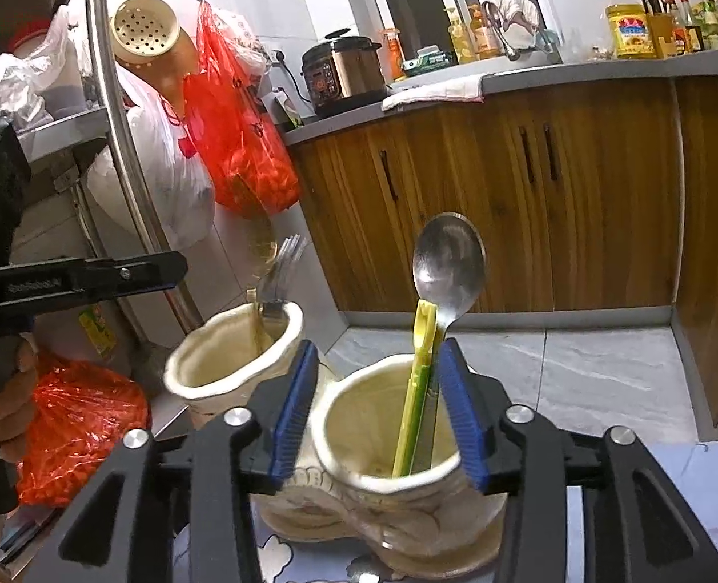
Out of pixel [168, 133] and pixel [343, 488], closest to the camera is pixel [343, 488].
Between pixel [491, 498] and pixel [87, 162], the greater distance from the camera belongs to pixel [87, 162].
Taking depth into account, pixel [202, 159] and pixel [168, 133] are 0.123 m apart.
The camera is separated from pixel [109, 117] by 0.339 m.
Pixel [109, 117] lies at a distance from pixel [97, 192] of about 0.195 m.
